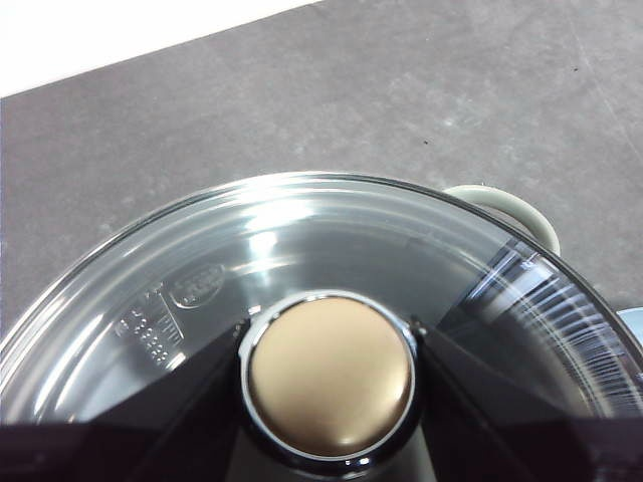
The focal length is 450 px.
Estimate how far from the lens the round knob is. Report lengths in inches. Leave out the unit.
3.9
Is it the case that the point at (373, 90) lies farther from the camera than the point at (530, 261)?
Yep
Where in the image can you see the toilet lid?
Not found
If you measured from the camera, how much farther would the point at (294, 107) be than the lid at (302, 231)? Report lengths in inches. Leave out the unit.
11.3
